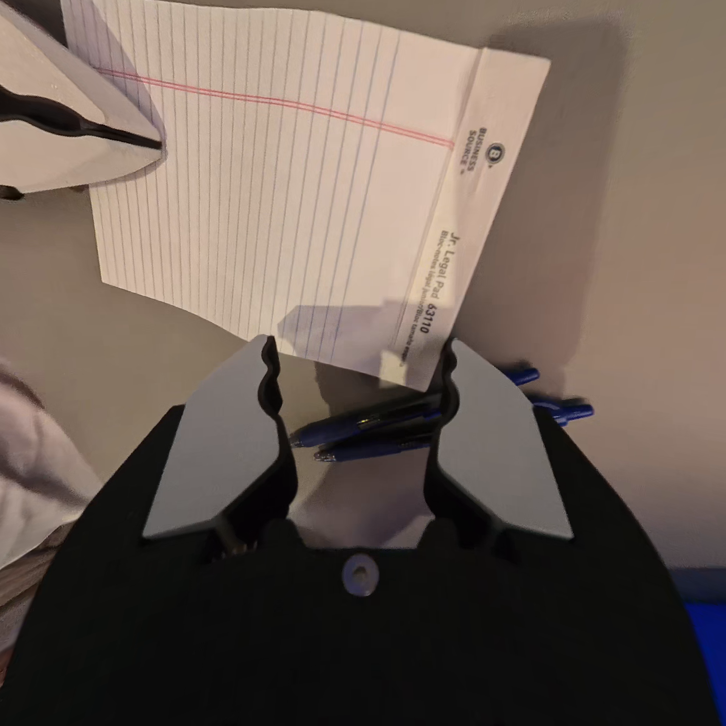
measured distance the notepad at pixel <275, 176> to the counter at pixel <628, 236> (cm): 14
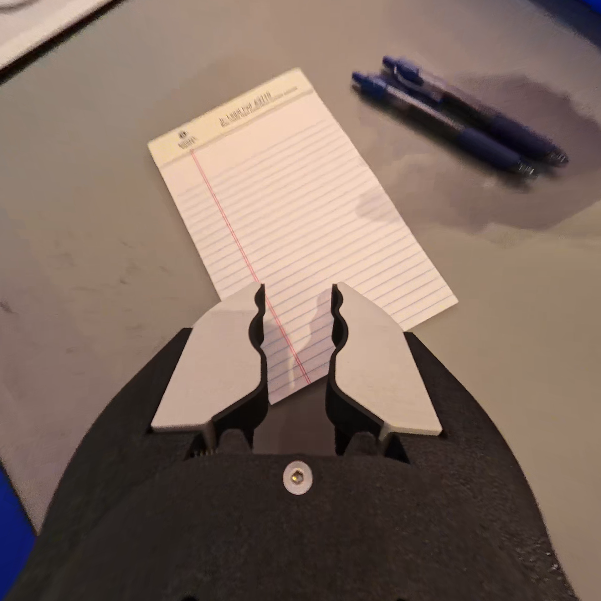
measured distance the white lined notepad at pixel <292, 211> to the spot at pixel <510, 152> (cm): 14
